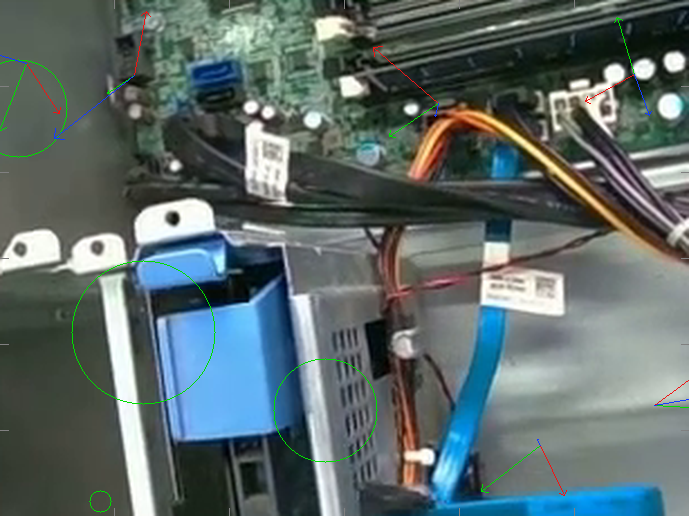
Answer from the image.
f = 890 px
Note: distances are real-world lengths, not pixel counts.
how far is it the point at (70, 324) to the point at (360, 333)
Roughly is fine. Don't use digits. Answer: ten centimetres
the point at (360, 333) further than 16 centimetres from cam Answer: yes
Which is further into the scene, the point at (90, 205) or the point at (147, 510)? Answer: the point at (90, 205)
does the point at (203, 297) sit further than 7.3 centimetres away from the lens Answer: yes
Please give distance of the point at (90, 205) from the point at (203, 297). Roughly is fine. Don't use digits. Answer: thirteen centimetres
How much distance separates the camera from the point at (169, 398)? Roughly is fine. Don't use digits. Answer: eighteen centimetres
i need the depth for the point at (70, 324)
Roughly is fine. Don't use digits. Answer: twenty-eight centimetres
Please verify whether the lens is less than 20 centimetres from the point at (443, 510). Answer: yes
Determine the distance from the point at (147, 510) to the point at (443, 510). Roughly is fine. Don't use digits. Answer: eight centimetres
